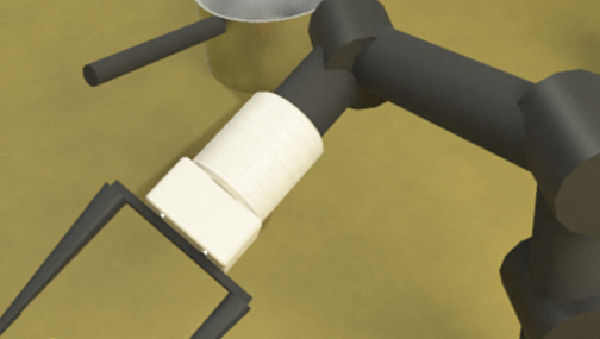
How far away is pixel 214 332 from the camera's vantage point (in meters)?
0.502

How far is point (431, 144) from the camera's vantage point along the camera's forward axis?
0.841 m

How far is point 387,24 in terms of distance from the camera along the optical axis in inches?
21.91

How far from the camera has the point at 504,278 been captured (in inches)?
20.34

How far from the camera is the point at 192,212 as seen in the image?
0.503 m

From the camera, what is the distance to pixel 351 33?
1.758ft

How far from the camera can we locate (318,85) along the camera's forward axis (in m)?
0.538

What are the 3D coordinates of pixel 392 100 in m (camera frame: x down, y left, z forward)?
(-0.043, -0.057, 0.522)

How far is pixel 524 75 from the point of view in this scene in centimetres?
91.6

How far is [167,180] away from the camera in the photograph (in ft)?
1.662
